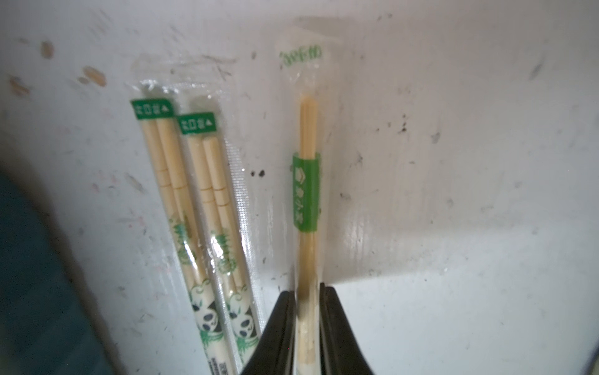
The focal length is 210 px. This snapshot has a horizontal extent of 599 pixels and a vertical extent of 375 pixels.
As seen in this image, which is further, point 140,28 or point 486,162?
point 486,162

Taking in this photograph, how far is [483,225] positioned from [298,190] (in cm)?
9.0

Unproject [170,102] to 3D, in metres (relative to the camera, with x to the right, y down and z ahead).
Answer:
(-0.046, -0.026, 0.072)

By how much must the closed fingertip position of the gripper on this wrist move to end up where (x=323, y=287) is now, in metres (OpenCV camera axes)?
(0.008, -0.008, -0.001)

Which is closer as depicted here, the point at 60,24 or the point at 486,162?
the point at 60,24

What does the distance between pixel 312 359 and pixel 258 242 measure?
5.9 cm

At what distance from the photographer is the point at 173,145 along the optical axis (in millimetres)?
75

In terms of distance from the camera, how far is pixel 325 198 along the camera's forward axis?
8.8cm

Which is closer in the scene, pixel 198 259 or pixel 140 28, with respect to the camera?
pixel 140 28

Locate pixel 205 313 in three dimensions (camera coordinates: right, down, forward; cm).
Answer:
(-4.5, 5.6, 9.7)

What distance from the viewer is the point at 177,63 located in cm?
6.9

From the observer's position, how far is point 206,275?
91 millimetres

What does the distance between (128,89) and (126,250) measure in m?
0.060

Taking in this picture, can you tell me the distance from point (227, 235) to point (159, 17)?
0.073m

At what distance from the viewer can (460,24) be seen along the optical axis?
0.073 m

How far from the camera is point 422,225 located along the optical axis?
96mm

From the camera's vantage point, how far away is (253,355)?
0.064 metres

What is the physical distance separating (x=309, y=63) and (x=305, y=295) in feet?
0.285

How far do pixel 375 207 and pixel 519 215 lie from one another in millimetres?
71

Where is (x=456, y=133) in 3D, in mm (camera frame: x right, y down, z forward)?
(62, -19, 85)

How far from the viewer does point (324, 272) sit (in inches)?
3.93

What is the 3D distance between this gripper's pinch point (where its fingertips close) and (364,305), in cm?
3.4

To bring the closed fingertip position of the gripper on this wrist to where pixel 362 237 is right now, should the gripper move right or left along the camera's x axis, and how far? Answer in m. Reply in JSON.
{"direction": "right", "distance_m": 0.026}

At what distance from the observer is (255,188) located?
3.33 inches

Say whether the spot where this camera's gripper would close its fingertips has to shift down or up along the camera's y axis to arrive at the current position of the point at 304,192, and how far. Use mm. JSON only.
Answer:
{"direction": "up", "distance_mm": 48}
